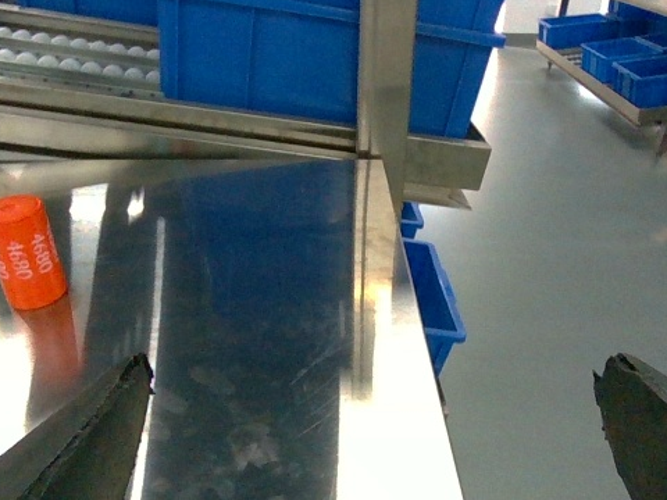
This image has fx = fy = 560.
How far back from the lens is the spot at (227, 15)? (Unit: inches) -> About 29.1 in
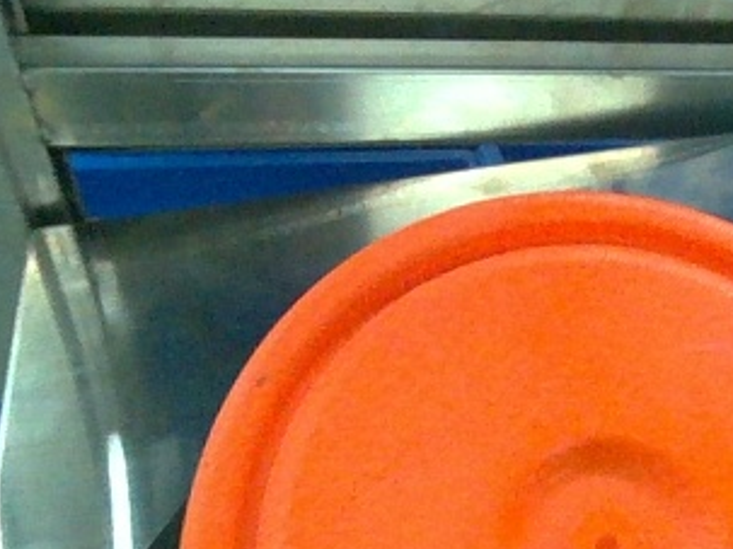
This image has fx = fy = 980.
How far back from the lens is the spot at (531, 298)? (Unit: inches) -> About 2.5 in
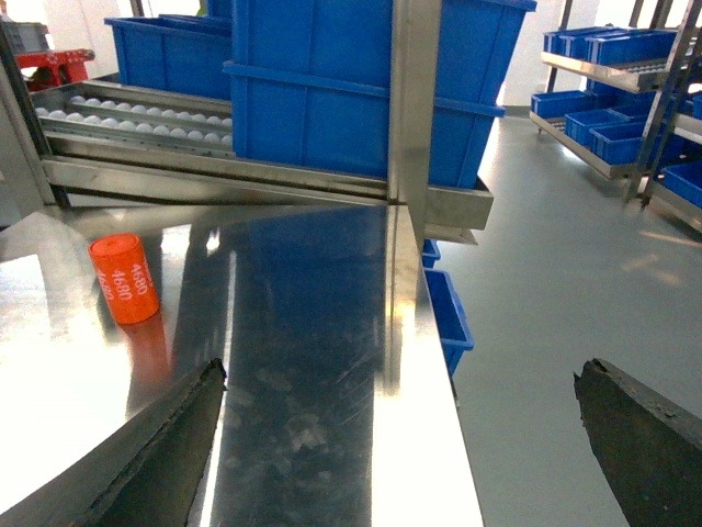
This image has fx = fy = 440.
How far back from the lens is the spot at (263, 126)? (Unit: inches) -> About 30.7 in
